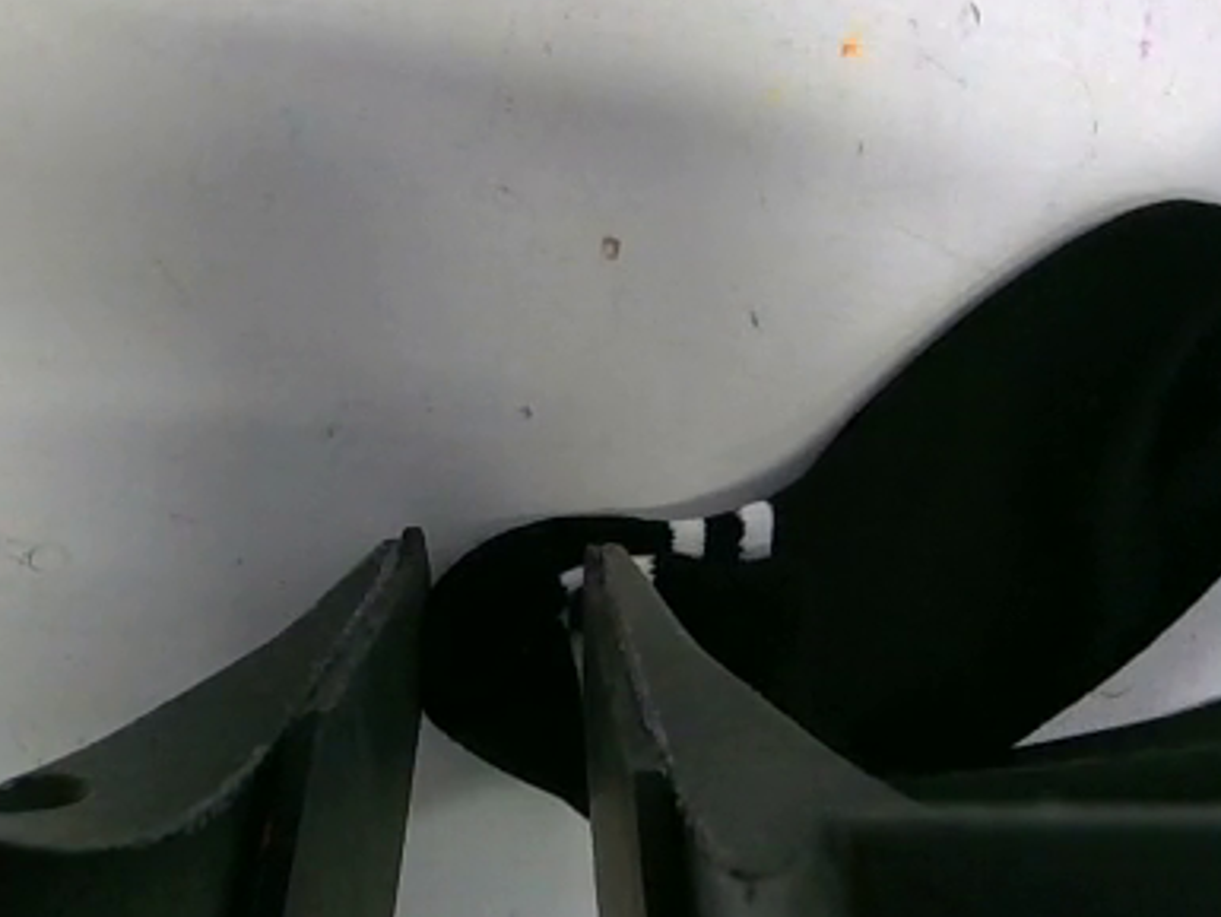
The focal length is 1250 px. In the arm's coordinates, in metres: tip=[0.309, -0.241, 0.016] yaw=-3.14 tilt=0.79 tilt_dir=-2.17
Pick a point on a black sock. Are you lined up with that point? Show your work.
Black sock: pixel (1060, 448)
Spot straight below the gripper: (472, 549)
Gap right in the image ≈ 0.099 m
Gap up in the image ≈ 0.002 m
Image right, in the arm's axes = (cos(yaw), sin(yaw)) = (cos(-3.14), sin(-3.14)) = (-1.000, -0.002)
Image up, in the arm's axes = (-sin(yaw), cos(yaw)) = (0.002, -1.000)
Move = gap right * image right + gap up * image up = 0.099 * (-1.000, -0.002) + 0.002 * (0.002, -1.000) = (-0.099, -0.002) m
Goal = tip + move = (0.309, -0.241) + (-0.099, -0.002) = (0.210, -0.243) m
Distance to move = sqrt((-0.099)^2 + (-0.002)^2) = 0.099 m
Lined up (within 0.02 m)? 0.099 >= 0.02, so no
